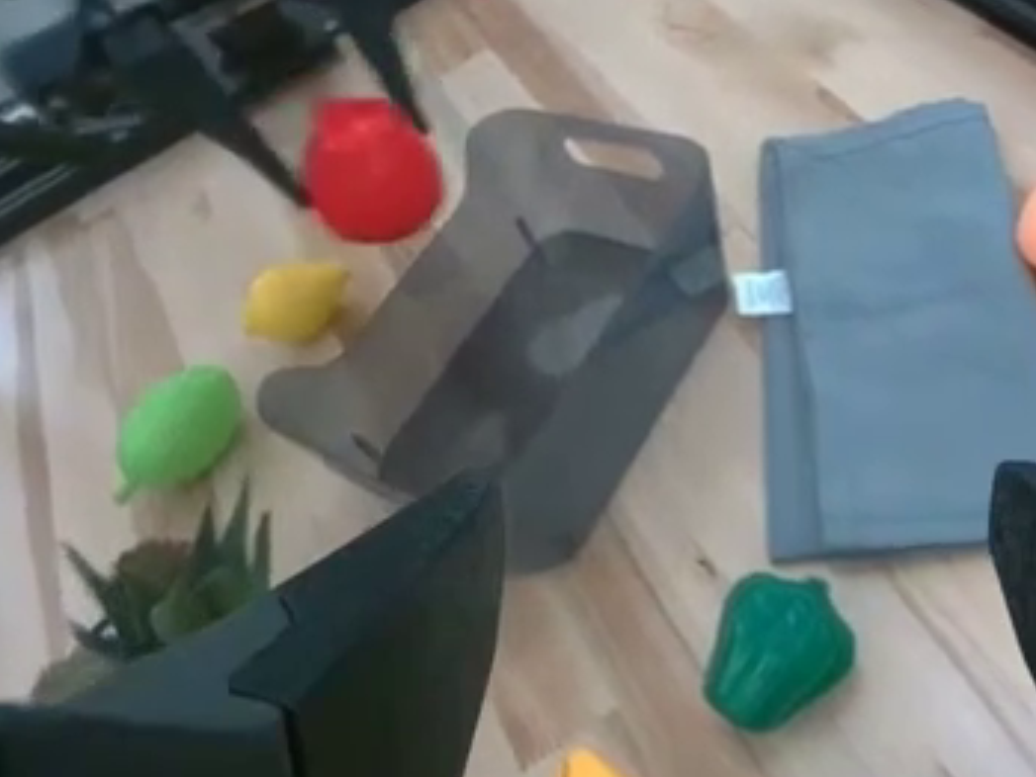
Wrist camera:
Is the grey-blue cloth near column 909, row 357 or the yellow lemon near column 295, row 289 bigger in real life?
(A) the yellow lemon
(B) the grey-blue cloth
Answer:
(B)
To place the grey-blue cloth near column 909, row 357 at the yellow lemon, which direction across the image would it travel, left or right?
(A) left
(B) right
Answer:
(A)
